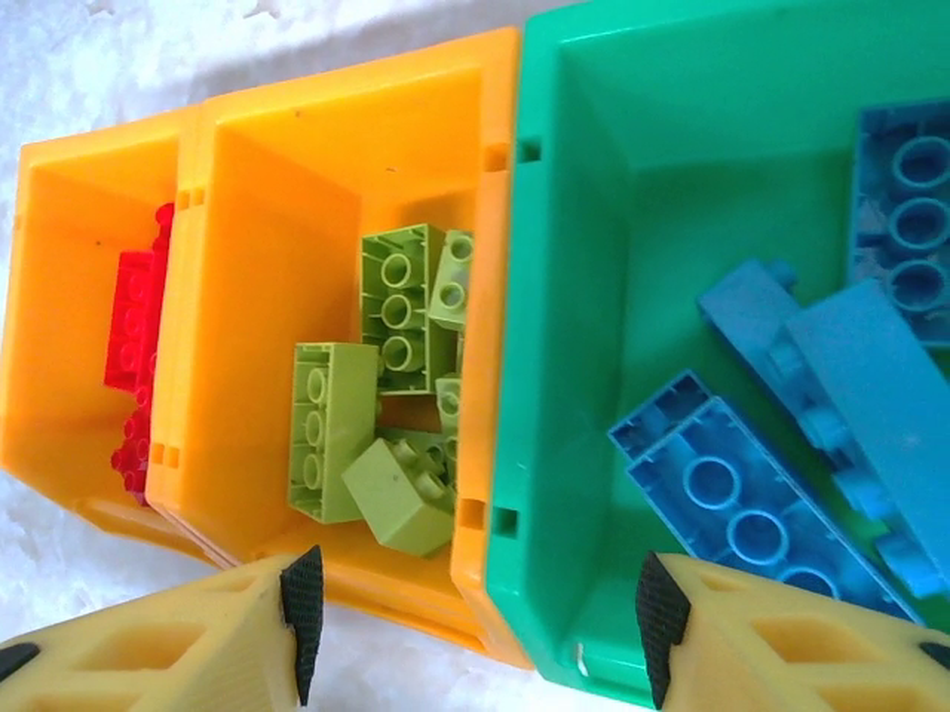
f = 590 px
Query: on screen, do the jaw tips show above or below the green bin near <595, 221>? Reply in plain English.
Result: The jaw tips appear below the green bin near <595, 221> in the photo.
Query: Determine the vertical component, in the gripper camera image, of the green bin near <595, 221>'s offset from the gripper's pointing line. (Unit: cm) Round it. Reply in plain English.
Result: In the gripper frame, the green bin near <595, 221>'s up/down displacement from the approach line is 4 cm up.
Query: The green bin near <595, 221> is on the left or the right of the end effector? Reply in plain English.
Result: Relative to my fingers, the green bin near <595, 221> is on my right.
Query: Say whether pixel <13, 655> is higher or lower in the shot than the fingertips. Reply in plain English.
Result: In the shot, pixel <13, 655> appears lower than the fingertips.
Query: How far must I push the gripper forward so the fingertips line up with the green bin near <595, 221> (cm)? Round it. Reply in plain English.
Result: The remaining forward travel before the fingers are even with the green bin near <595, 221> is 10 cm.
